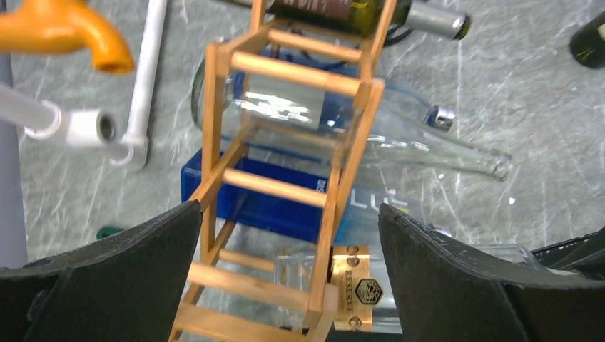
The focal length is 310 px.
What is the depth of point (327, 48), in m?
0.304
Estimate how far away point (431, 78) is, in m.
0.480
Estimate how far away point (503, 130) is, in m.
0.464
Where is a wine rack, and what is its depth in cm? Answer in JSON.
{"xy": [232, 56], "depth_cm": 22.1}
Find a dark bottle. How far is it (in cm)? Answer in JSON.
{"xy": [586, 43], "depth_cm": 46.7}
